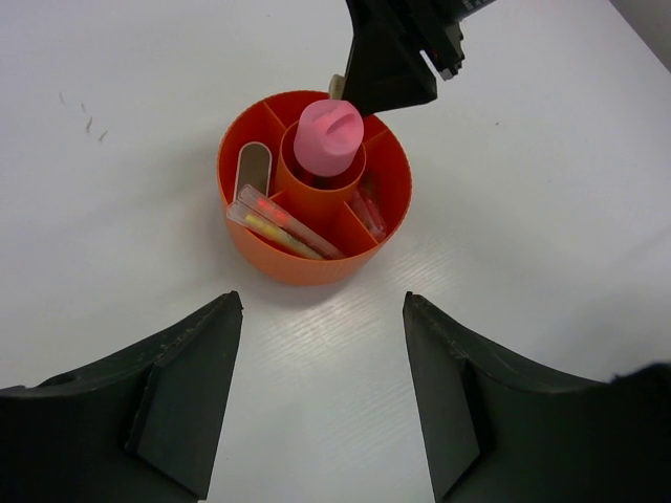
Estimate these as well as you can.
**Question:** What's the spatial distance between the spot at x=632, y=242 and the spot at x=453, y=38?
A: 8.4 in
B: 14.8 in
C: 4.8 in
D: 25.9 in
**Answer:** B

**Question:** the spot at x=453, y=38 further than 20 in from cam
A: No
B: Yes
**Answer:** A

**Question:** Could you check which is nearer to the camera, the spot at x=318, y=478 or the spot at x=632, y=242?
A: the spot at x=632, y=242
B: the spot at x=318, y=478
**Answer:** B

